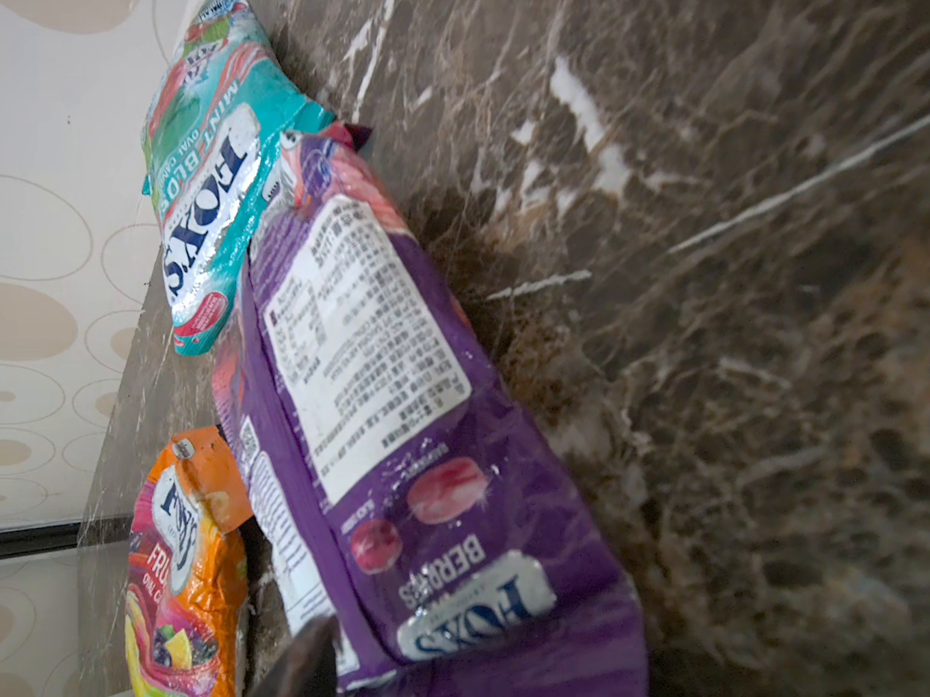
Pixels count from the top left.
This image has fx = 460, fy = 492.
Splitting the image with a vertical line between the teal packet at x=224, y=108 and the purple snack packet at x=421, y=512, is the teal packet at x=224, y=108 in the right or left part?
left

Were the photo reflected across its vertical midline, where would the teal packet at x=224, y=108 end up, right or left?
right

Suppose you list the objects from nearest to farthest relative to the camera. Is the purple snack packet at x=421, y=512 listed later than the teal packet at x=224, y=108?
no

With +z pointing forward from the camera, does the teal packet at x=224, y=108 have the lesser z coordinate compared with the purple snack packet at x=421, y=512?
no

